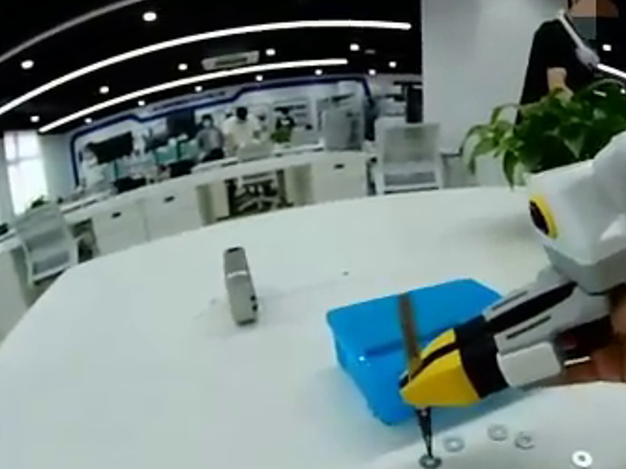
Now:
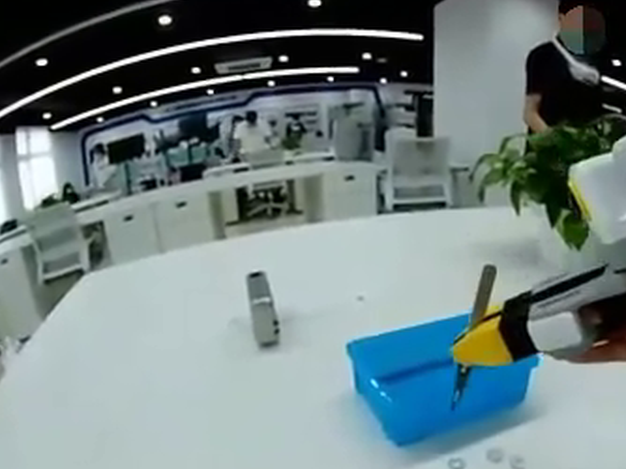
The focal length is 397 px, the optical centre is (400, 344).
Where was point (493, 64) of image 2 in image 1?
[482, 50]
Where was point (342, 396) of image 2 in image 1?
[324, 373]
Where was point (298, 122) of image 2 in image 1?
[288, 116]
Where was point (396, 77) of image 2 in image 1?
[385, 69]
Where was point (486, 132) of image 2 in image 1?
[476, 118]
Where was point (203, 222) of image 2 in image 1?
[192, 216]
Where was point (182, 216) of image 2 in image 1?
[171, 211]
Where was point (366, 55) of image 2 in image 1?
[354, 46]
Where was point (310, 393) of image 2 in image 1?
[289, 370]
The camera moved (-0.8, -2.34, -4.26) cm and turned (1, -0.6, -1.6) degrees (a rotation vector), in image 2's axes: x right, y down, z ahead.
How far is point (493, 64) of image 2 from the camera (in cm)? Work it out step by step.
Same point in image 1: (482, 50)
Lens distortion: too large to triangulate
Depth by eye ≈ 249.2 cm
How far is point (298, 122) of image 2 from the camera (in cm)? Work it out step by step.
Same point in image 1: (288, 116)
Lens distortion: too large to triangulate
Depth by eye ≈ 467.4 cm
